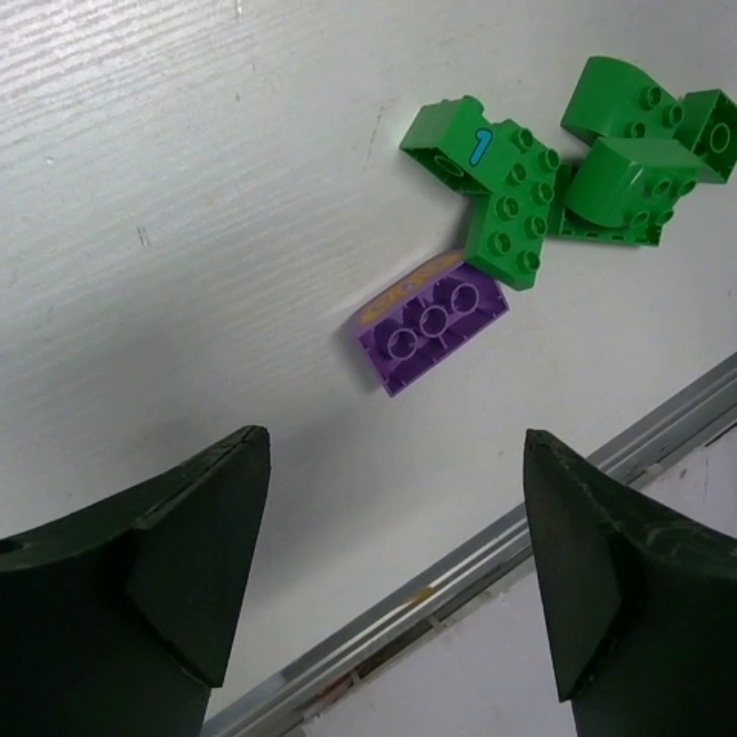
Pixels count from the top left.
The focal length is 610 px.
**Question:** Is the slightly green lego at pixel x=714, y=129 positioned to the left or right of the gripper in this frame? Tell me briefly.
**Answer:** To center on the slightly green lego at pixel x=714, y=129, the arm must translate right.

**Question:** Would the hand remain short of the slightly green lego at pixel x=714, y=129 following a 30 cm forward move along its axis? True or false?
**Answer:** false

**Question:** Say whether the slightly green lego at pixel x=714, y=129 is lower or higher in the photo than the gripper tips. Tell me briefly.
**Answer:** In the photo, the slightly green lego at pixel x=714, y=129 appears higher than the gripper tips.

